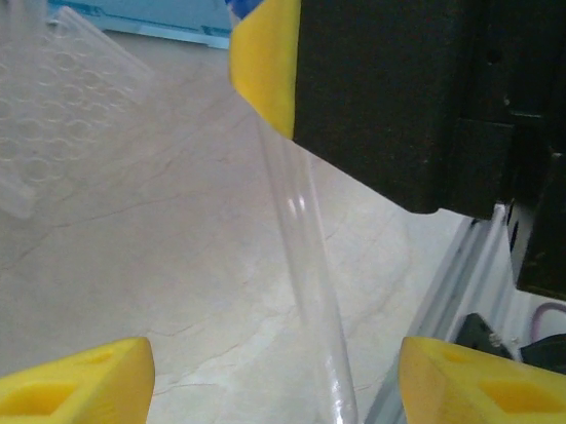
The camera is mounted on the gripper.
**Estimate the distance between the camera and point [461, 100]. In mm, please. A rough figure will do. Spell it out.**
Seventy-seven millimetres.

**Could you work out the distance between point [460, 251] and point [461, 100]? In mm, please. A rough figure will do. Spell it out.**
Four hundred fifty-six millimetres.

**I want the one farther from the camera, point [460, 251] or point [184, 240].**
Point [460, 251].

**What depth does the camera see point [167, 58] at? In mm, please. A rough figure will do. Spell it out.**
Three hundred fifty-two millimetres.

**From where this photo was taken, how far away is point [506, 329]? In mm, please. A rough figure will do. Spell it out.**
Four hundred sixty-two millimetres.

**What distance separates point [184, 240] from point [506, 329]? In mm, please. A rough figure will do. Spell it out.**
Three hundred eighty-five millimetres.

**Could you figure out which of point [464, 240] and point [90, 296] is farther away?**
Point [464, 240].

